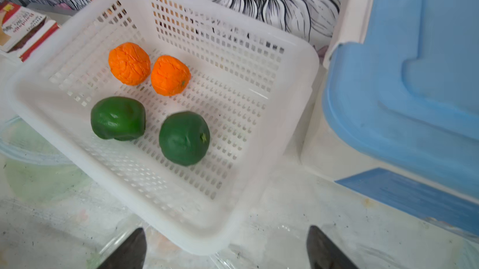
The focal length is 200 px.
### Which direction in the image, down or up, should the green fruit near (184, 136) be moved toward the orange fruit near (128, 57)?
up

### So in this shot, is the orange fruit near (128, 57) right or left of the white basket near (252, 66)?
left

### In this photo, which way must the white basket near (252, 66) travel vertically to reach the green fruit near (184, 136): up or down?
down

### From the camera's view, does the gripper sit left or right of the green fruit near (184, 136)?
right

